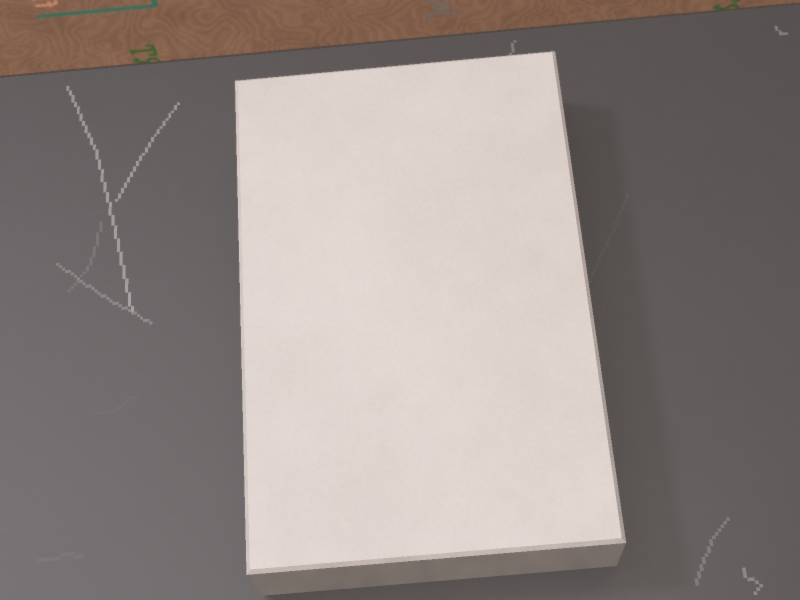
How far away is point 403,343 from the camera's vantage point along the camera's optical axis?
0.894ft

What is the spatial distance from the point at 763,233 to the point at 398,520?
0.364 feet

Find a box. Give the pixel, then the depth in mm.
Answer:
[417, 330], 273 mm

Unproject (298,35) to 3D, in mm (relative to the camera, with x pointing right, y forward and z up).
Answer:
(-56, 732, 147)

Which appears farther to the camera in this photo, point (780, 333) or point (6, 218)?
point (6, 218)

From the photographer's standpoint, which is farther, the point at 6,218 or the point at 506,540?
the point at 6,218

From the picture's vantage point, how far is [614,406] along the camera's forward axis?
0.287 metres

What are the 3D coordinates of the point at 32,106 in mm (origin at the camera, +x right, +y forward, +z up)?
(-91, 327, 48)

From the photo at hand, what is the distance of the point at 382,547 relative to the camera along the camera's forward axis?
0.255 meters

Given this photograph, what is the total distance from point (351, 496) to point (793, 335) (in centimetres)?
10.6

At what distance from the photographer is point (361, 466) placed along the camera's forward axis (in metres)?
0.262

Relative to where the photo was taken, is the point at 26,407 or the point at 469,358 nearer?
the point at 469,358

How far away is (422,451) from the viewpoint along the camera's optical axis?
0.862 ft

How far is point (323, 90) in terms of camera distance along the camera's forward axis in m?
0.299

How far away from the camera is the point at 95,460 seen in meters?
0.288

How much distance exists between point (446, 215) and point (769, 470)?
8.7 cm

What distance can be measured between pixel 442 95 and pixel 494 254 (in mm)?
41

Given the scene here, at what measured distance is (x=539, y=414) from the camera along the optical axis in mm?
264
